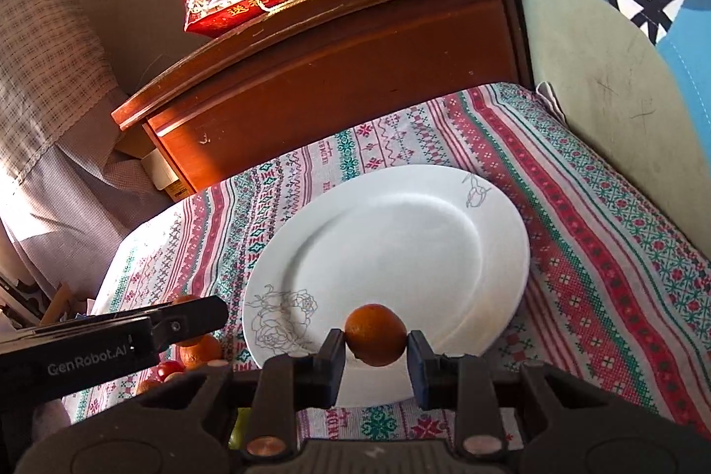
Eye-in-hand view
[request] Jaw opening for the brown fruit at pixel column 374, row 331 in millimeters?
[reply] 26 mm
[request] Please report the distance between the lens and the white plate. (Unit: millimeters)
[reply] 250 mm
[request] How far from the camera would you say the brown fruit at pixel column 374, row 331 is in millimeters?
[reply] 137 mm
